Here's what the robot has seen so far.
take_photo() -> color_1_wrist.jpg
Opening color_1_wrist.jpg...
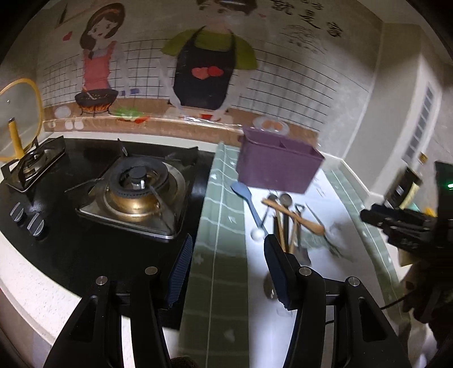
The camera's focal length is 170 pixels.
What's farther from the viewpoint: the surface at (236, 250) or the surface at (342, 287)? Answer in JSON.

{"answer": "surface at (236, 250)"}

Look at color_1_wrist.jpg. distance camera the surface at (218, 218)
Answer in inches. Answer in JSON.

{"answer_in": 11}

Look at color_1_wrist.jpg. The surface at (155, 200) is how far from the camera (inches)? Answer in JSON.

{"answer_in": 11}

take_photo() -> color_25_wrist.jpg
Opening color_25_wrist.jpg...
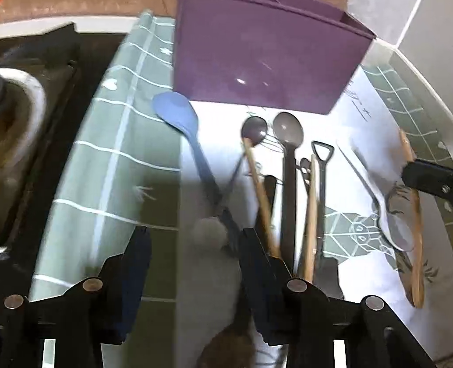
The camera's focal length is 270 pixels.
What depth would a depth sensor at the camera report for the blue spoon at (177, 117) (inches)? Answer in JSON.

{"answer_in": 8}

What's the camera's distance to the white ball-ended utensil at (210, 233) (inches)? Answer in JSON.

{"answer_in": 7}

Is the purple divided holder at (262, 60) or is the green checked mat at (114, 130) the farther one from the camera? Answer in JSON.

{"answer": "purple divided holder"}

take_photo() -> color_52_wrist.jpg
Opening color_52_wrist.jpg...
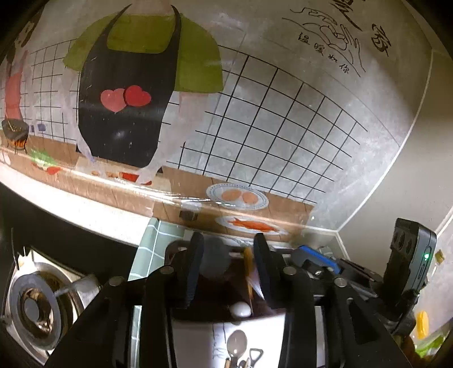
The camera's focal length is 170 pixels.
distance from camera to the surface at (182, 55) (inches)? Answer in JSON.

{"answer_in": 6}

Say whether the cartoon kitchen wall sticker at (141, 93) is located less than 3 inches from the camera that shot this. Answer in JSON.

{"answer": false}

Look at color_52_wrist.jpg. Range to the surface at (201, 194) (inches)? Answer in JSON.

{"answer_in": 12}

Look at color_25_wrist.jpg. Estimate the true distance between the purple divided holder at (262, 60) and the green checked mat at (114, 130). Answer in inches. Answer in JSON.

{"answer_in": 5}

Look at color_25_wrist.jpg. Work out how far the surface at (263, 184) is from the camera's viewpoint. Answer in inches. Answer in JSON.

{"answer_in": 8}

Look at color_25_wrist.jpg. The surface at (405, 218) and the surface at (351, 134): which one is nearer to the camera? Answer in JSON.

{"answer": "surface at (405, 218)"}

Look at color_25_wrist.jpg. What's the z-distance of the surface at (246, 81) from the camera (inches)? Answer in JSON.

{"answer_in": 9}

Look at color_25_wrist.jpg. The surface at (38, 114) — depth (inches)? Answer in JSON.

{"answer_in": 7}

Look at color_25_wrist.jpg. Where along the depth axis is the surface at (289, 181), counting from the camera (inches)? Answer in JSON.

{"answer_in": 8}

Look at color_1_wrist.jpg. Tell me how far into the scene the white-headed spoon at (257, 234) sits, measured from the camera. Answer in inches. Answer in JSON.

{"answer_in": 11}

